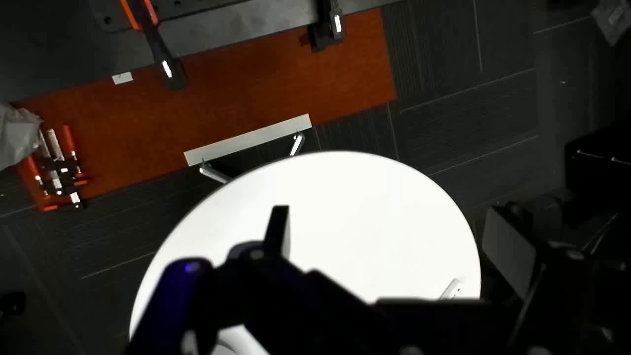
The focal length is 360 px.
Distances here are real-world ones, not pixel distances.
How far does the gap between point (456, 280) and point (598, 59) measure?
1.40 m

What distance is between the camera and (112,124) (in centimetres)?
109.4

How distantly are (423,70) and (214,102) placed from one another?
0.74m

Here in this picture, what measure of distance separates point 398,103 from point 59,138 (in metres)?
1.09

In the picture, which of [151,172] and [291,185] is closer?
[291,185]

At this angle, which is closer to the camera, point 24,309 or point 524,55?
point 24,309

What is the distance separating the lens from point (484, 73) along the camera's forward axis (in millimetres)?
1371

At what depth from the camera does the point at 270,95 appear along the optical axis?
1.19 meters

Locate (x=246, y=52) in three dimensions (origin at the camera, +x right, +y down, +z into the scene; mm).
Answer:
(-227, -400, 1137)

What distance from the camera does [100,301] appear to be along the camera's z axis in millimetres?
1233

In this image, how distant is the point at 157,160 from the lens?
3.782 ft

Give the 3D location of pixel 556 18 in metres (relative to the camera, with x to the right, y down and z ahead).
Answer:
(0.908, -0.613, 1.380)

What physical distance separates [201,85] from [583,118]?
1.56 meters

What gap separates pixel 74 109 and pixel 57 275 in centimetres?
54.3

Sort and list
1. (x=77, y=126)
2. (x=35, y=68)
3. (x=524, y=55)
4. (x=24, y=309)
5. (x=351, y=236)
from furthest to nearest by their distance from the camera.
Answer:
(x=524, y=55) → (x=24, y=309) → (x=77, y=126) → (x=351, y=236) → (x=35, y=68)

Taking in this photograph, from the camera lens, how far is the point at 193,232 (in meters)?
0.50

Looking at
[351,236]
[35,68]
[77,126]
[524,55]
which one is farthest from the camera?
[524,55]

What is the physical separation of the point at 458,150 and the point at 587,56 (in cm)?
65.4

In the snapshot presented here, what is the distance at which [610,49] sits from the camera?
1.48 metres

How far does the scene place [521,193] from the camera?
1.59m

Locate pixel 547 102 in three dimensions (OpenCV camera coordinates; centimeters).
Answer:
(94.1, -31.6, 148.6)

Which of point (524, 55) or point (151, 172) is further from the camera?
point (524, 55)

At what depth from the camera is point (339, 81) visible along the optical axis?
1236 mm
